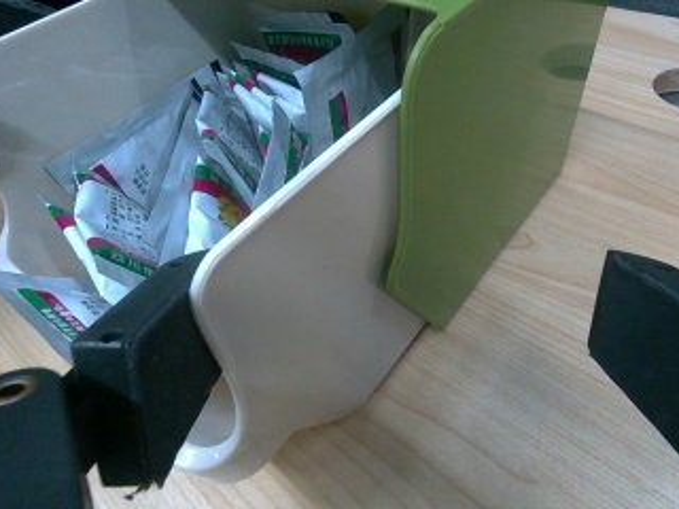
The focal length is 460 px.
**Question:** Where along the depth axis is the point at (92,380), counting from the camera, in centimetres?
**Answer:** 6.2 centimetres

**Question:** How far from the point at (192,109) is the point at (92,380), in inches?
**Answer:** 6.3 inches

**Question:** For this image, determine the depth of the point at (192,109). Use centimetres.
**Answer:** 19.8 centimetres

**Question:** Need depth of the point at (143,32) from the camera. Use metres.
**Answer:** 0.179 metres

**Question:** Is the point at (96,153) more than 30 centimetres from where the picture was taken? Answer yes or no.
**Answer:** no

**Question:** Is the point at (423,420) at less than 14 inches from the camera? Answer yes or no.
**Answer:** yes

